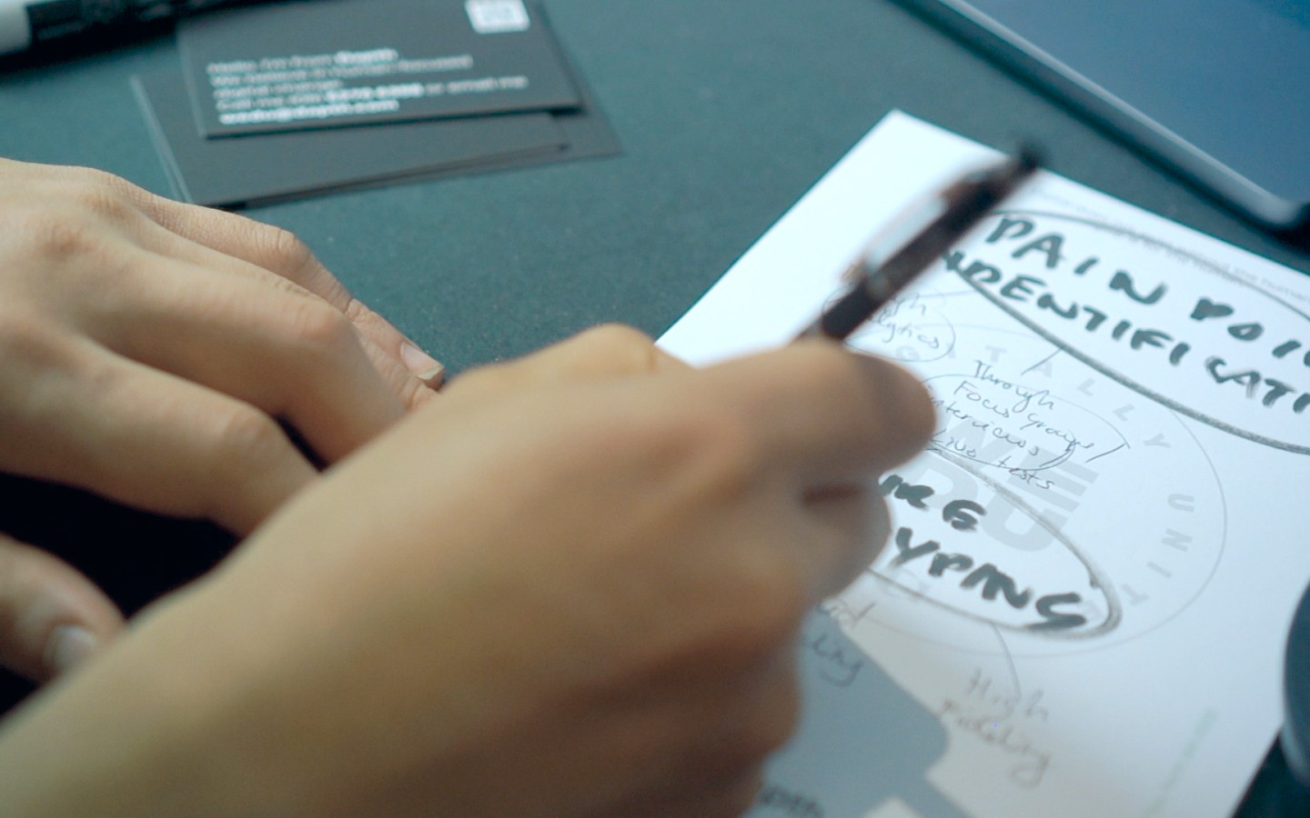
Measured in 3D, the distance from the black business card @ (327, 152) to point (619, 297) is 3.2 inches.
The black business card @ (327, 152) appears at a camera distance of 11.6 inches.
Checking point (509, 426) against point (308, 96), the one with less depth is point (509, 426).
